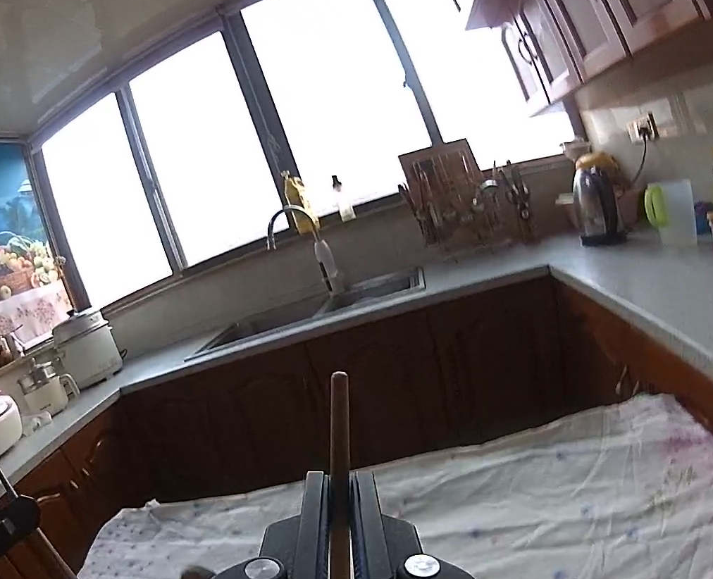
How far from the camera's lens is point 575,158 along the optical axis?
5.217 feet

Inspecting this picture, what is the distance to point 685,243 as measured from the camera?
2.855 ft

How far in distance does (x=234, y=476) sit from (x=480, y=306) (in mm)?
983

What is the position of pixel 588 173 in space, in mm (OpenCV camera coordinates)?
(663, -361, 1099)

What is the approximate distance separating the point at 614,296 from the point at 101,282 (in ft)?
7.56

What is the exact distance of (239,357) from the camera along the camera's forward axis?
1248 mm

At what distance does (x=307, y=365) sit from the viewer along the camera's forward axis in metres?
1.23

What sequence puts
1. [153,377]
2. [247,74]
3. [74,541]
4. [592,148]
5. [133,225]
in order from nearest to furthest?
[74,541] < [153,377] < [592,148] < [247,74] < [133,225]

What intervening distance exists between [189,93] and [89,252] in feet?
3.30

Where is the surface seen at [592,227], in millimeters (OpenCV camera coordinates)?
(682, -206, 1129)

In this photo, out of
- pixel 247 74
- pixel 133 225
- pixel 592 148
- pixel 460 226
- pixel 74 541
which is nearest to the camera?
pixel 74 541

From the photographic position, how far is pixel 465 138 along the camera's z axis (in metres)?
1.53

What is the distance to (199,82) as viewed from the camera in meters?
1.84

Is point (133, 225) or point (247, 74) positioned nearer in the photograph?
point (247, 74)

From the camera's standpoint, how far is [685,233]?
0.87 meters

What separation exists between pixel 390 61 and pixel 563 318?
1331 mm

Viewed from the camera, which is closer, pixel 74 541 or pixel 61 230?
pixel 74 541

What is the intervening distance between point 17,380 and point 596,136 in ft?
8.17

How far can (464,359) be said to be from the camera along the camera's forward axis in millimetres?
1182

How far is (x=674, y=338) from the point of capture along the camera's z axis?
0.48 meters

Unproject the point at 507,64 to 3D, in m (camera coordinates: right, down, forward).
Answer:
(0.621, -0.958, 1.555)

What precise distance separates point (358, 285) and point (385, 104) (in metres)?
0.83

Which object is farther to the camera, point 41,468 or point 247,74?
point 247,74
